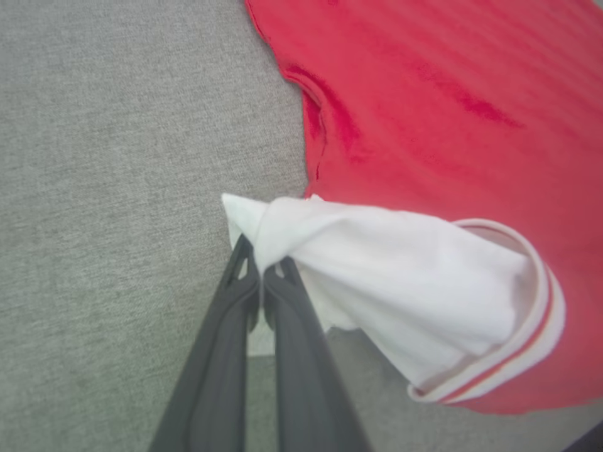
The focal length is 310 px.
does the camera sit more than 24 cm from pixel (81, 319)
no
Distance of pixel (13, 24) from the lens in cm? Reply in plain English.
The picture puts pixel (13, 24) at a depth of 15.9 cm.
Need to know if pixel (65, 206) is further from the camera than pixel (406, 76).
no
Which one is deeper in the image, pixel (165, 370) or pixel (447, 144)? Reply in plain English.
Of pixel (447, 144) and pixel (165, 370), the one with the larger depth is pixel (447, 144).
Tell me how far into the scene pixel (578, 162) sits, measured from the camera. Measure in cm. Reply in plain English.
Pixel (578, 162) lies at roughly 20.6 cm from the camera.
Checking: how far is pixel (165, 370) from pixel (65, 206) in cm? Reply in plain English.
The actual distance between pixel (165, 370) and pixel (65, 206) is close to 8.5 cm.
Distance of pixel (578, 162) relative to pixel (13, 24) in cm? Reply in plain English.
Measured in 3D, the distance from pixel (13, 24) to pixel (578, 162) is 36.3 cm.
